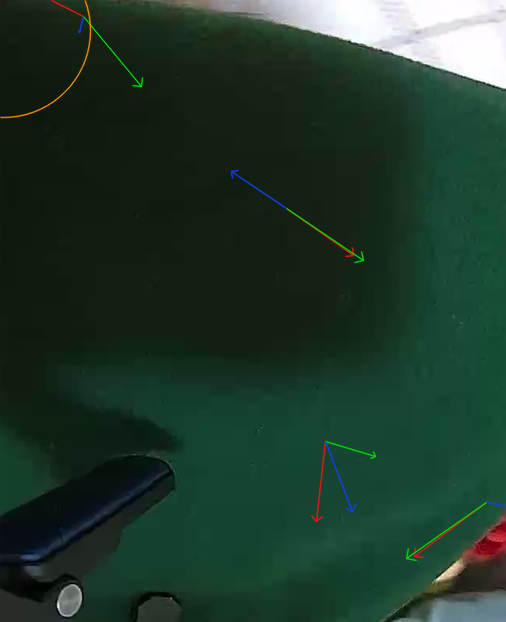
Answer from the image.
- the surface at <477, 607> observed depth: 19.1 in
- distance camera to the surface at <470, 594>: 20.1 in
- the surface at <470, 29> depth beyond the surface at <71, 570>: 5.7 in
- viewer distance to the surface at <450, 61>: 9.0 in
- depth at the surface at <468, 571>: 21.4 in
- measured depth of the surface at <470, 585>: 21.0 in
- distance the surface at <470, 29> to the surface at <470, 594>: 24.7 in
